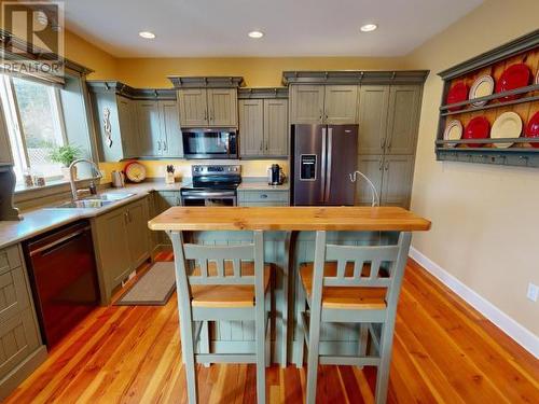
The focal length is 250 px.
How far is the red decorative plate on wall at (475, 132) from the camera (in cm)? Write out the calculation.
Edge pixels: (477, 115), (477, 147)
Physical size ~ 28.7 cm
Size in the image = 147 - 115 = 32 px
Distance from the camera = focal length * physical size / size in the image = 250 * 28.7 / 32 = 224.2 cm
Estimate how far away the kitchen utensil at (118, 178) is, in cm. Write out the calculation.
Edge pixels: (117, 170), (117, 187)
Physical size ~ 24.7 cm
Size in the image = 187 - 170 = 17 px
Distance from the camera = focal length * physical size / size in the image = 250 * 24.7 / 17 = 363.2 cm
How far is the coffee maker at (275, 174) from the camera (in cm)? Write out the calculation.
Edge pixels: (276, 163), (276, 185)
Physical size ~ 32.5 cm
Size in the image = 185 - 163 = 22 px
Distance from the camera = focal length * physical size / size in the image = 250 * 32.5 / 22 = 369.3 cm
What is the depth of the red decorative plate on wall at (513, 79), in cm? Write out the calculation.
Edge pixels: (526, 64), (499, 100)
Physical size ~ 34.7 cm
Size in the image = sqrt((526 - 499)**2 + (100 - 64)**2) = 45 px
Distance from the camera = focal length * physical size / size in the image = 250 * 34.7 / 45 = 192.8 cm
